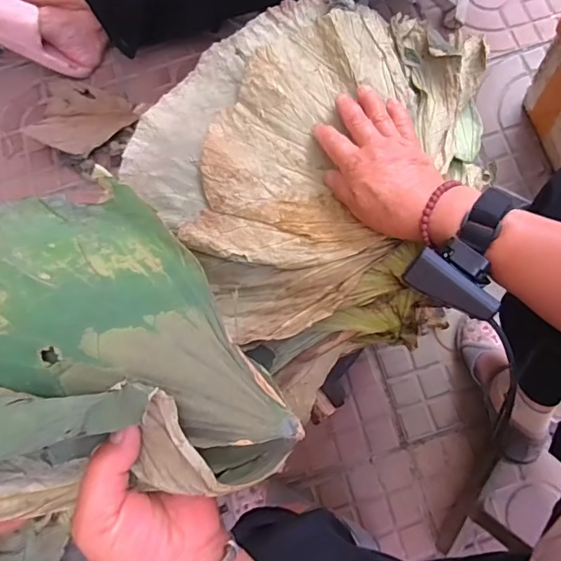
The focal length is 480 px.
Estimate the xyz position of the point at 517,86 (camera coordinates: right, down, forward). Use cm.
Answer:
(46.4, -38.1, 86.4)

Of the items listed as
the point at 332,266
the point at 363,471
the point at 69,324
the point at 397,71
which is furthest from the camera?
the point at 363,471

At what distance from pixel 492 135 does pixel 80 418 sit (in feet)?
2.74

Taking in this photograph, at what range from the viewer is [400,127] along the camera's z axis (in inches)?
16.51

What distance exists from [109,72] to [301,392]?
0.84 m

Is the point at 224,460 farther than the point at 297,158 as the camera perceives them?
No

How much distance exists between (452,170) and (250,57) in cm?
23.3

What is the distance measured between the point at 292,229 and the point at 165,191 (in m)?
0.12

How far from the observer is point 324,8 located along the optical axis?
1.512 ft

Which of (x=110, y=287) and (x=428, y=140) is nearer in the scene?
(x=110, y=287)

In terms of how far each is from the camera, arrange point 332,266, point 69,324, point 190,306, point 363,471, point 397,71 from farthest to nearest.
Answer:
point 363,471 → point 397,71 → point 332,266 → point 190,306 → point 69,324

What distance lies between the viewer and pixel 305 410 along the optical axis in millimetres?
476

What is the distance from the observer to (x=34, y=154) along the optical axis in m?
1.00

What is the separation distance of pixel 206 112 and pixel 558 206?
35.3 cm

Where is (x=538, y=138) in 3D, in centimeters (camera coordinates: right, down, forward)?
(48.2, -26.5, 82.6)

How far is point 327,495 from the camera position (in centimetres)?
76.8

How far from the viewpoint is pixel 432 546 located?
2.364ft

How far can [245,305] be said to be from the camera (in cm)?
43.6

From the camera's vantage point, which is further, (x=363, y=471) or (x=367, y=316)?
(x=363, y=471)

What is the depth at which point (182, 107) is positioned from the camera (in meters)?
0.48

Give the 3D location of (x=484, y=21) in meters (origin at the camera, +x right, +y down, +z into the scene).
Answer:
(0.417, -0.533, 0.909)

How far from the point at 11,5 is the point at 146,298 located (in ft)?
2.65

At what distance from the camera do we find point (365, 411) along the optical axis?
2.560 ft
